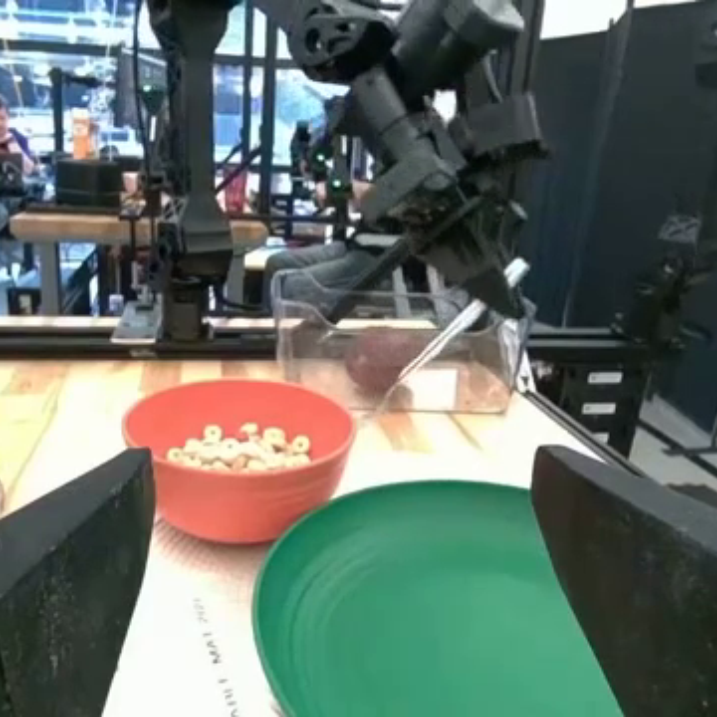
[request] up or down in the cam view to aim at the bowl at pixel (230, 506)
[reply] Down
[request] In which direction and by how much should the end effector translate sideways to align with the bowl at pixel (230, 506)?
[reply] Left: 44 millimeters
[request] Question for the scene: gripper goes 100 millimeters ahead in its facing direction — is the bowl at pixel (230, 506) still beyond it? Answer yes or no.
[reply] Yes
